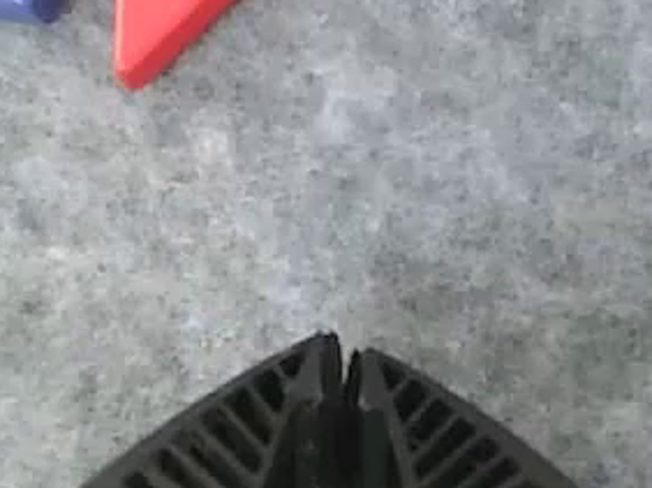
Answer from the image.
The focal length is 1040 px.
1. Based on this photo, what's the distance between pixel (x=445, y=445) and pixel (x=163, y=341)?
A) 11.0 cm
B) 4.5 cm
C) 7.1 cm
B
2. Based on this photo, what's the distance between pixel (x=546, y=262) and pixel (x=632, y=63)?
A) 0.9 cm
B) 2.9 cm
C) 1.6 cm
B
3. Based on this photo, what's the distance between pixel (x=327, y=176) and pixel (x=572, y=5)?
A) 1.1 cm
B) 2.1 cm
C) 0.6 cm
D) 4.0 cm
D
4. I'm checking: pixel (x=546, y=262) further than 7 cm from the camera?
A) Yes
B) No
A
5. What depth would a depth sensor at the camera report for pixel (x=163, y=341)?
A) 14.1 cm
B) 2.1 cm
C) 7.5 cm
D) 4.0 cm
A
6. Let me know the depth of pixel (x=632, y=63).
A) 49.6 cm
B) 13.5 cm
C) 94.8 cm
D) 25.9 cm
B
